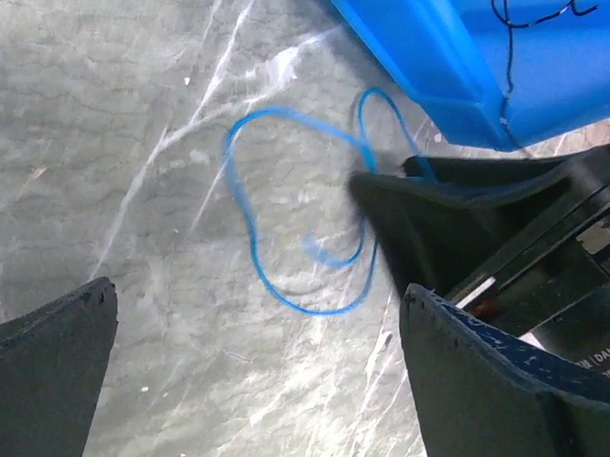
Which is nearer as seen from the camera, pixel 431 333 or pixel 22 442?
pixel 22 442

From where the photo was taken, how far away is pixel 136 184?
178mm

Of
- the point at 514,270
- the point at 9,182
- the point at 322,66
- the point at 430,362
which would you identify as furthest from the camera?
the point at 322,66

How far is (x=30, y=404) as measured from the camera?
0.093 meters

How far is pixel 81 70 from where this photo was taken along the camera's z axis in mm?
157

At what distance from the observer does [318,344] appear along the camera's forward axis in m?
0.267

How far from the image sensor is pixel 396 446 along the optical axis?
1.132ft

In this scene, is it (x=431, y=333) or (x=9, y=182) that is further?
(x=9, y=182)

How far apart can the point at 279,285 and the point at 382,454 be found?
17.4 cm

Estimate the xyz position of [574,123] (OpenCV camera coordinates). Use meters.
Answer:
(0.114, -0.044, 0.214)

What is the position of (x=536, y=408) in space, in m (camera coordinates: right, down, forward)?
(0.033, 0.026, 0.072)

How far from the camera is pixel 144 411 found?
0.669 feet

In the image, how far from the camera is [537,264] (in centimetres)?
17.5

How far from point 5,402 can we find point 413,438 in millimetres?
328

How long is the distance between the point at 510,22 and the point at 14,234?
0.780ft

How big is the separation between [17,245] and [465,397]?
0.142 m

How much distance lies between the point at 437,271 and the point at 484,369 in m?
0.132

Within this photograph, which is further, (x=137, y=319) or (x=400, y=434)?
(x=400, y=434)

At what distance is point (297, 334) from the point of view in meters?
0.253

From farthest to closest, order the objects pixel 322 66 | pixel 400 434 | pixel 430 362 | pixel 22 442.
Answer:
pixel 400 434
pixel 322 66
pixel 430 362
pixel 22 442

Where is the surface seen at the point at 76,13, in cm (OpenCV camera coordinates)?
(-7.3, -6.9, 15.3)

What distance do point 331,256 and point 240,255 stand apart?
0.058 m

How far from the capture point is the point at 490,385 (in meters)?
0.087
